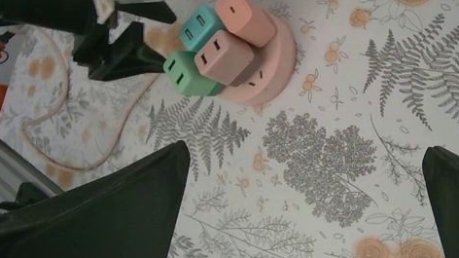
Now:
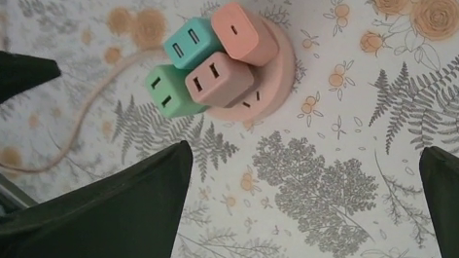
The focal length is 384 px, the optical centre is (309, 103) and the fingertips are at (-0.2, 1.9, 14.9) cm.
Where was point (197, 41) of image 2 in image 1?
[204, 23]
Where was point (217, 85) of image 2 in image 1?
[219, 56]
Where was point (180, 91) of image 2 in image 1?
[190, 68]
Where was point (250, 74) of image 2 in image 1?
[250, 50]
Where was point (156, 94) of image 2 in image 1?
[172, 77]
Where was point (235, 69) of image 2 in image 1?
[235, 43]
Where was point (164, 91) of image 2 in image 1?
[178, 70]
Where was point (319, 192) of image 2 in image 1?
[322, 162]
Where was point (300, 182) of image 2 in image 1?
[304, 155]
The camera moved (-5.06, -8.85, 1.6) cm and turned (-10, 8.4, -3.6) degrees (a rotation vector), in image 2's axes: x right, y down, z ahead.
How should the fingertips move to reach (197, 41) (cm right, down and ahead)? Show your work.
In image 1: (204, 23)
Lens distortion: small
With the camera's turn undone = (204, 23) rotated by (10, -8.4, 3.6) degrees = (140, -66)
Disparity in y = -66 - 41 = -107 px
Pixels from centre = -66 - 103 = -169 px
Depth = (focal length · move down - pixels from centre · move ahead) / disparity = (384 · (-8.85) - (-169) · 1.6) / (-107) = (-3398.4 - (-270.4)) / (-107) = -3128 / (-107) = 29.2 cm
Right of the camera = (x - centre x) · depth / focal length = (197 - 309) · 29.2 / 384 = -8.5 cm
Down from the camera = (y - centre y) · depth / focal length = (41 - 103) · 29.2 / 384 = -4.7 cm
Offset = (right, down, depth) - fingertips = (-8.5, -4.7, 29.2) - (-0.2, 1.9, 14.9) = (-8.3, -6.6, 14.3) cm
Would the fingertips close on that exact spot? no
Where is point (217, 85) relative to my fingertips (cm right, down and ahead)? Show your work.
In image 1: (219, 56)
Lens distortion: small
With the camera's turn undone = (219, 56) rotated by (10, -8.4, 3.6) degrees = (158, -26)
Disparity in y = -26 - 85 = -111 px
Pixels from centre = -26 - 103 = -129 px
Depth = (focal length · move down - pixels from centre · move ahead) / disparity = (384 · (-8.85) - (-129) · 1.6) / (-111) = (-3398.4 - (-206.4)) / (-111) = -3192 / (-111) = 28.8 cm
Right of the camera = (x - centre x) · depth / focal length = (217 - 309) · 28.8 / 384 = -6.9 cm
Down from the camera = (y - centre y) · depth / focal length = (85 - 103) · 28.8 / 384 = -1.3 cm
Offset = (right, down, depth) - fingertips = (-6.9, -1.3, 28.8) - (-0.2, 1.9, 14.9) = (-6.7, -3.2, 13.9) cm
Would the fingertips close on that exact spot? no
